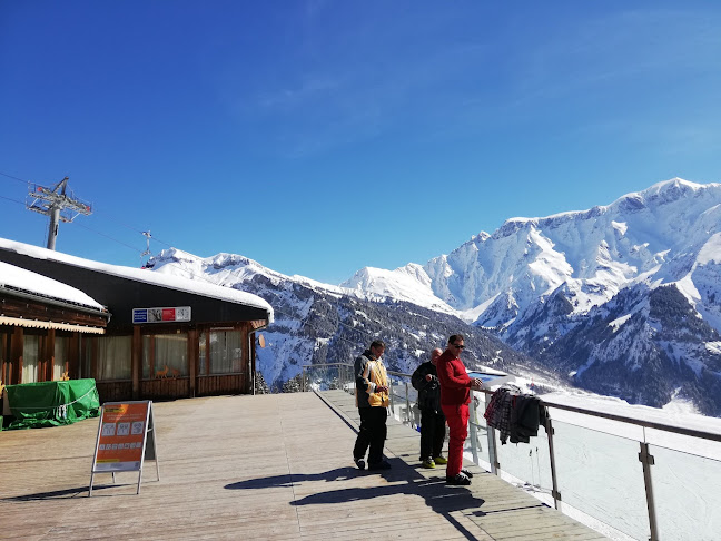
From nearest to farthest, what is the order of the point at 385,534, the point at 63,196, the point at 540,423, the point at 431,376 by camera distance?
the point at 385,534
the point at 540,423
the point at 431,376
the point at 63,196

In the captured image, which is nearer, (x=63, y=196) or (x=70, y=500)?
(x=70, y=500)

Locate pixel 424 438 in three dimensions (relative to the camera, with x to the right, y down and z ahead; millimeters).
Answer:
(861, 2253, 6727)

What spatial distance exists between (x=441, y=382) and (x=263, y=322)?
1501cm

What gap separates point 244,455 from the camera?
309 inches

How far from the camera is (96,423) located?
470 inches

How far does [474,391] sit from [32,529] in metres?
5.24

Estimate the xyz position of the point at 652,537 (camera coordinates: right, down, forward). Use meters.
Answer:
(2.39, 2.18, 4.09)

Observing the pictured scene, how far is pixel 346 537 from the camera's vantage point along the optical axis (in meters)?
4.44

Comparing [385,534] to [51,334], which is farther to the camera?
[51,334]

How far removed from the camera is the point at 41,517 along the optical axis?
521 cm

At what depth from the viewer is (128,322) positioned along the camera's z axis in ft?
56.5

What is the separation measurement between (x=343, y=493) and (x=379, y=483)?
535 mm

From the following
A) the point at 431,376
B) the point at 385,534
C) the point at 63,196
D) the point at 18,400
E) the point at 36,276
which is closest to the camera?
the point at 385,534

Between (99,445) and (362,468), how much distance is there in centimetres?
326

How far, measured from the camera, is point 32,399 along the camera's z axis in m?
11.5

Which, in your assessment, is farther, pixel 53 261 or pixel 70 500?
pixel 53 261

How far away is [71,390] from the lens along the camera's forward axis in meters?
12.2

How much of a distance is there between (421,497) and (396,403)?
19.2 ft

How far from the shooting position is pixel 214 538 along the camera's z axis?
450 cm

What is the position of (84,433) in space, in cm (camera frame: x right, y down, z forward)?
(-573, 338, 1037)

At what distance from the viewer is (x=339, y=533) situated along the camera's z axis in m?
4.52

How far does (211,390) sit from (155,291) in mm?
4157
